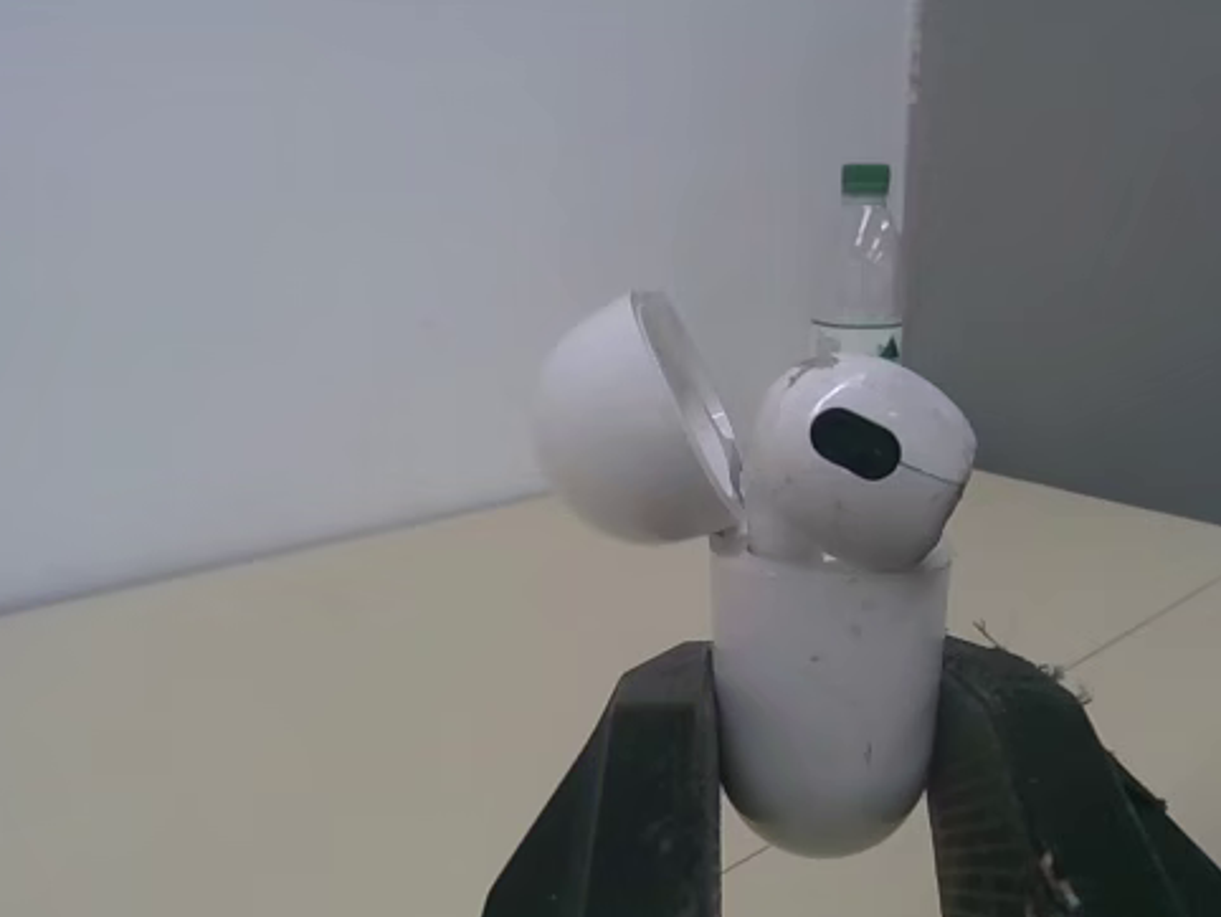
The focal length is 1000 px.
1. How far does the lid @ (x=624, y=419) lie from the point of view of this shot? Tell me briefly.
77 mm or so.
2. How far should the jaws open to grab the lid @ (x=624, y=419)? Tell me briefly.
15 mm or so.
